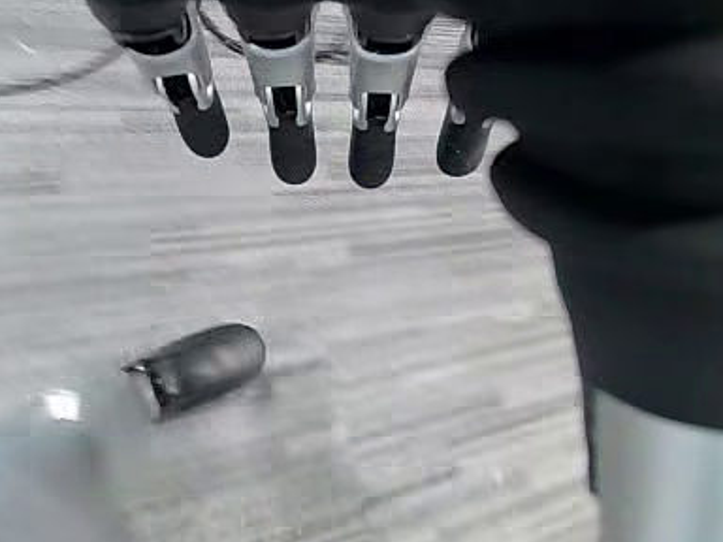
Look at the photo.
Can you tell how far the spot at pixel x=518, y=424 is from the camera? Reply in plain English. Roughly 75.1cm from the viewpoint.
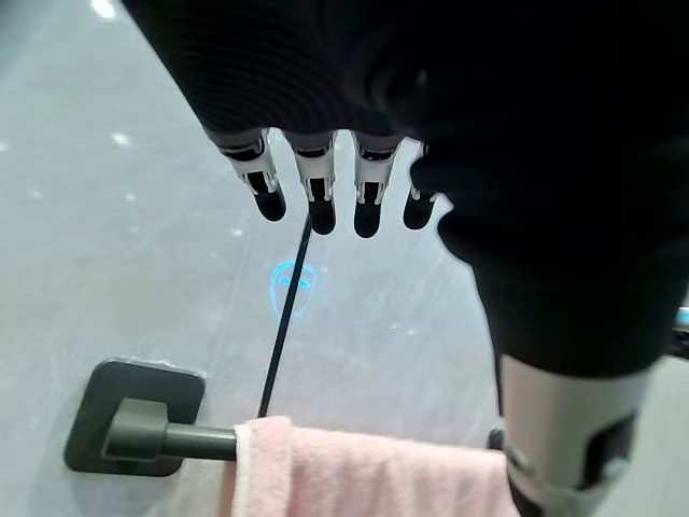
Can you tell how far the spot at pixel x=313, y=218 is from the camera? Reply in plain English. Roughly 17.3cm from the viewpoint.
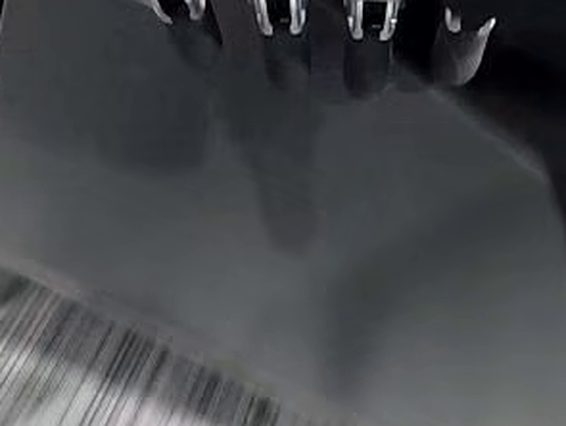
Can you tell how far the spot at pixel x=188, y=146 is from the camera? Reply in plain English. Roughly 28.1cm from the viewpoint.
